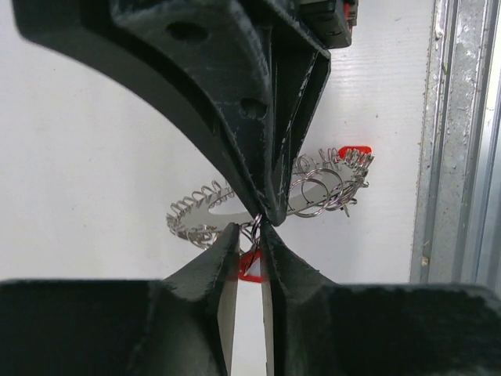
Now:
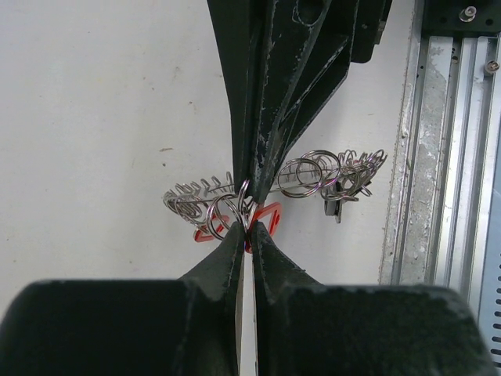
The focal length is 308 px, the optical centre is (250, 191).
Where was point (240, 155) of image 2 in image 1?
moved
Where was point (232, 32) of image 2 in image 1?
moved
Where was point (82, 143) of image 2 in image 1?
[108, 110]
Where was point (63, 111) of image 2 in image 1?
[80, 81]
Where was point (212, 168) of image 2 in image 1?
hidden
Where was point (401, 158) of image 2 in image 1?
[435, 64]
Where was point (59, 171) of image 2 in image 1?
[95, 142]
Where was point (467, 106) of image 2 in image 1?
out of view
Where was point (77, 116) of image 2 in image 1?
[95, 83]
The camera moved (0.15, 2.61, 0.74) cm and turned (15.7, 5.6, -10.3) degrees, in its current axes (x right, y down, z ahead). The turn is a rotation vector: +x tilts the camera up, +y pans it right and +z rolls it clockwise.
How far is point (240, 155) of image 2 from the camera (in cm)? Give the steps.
Same point in image 1: it moved, so can't triangulate
Depth ≈ 12.7 cm
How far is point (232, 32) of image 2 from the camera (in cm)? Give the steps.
Same point in image 1: it moved, so can't triangulate
Depth ≈ 10.3 cm
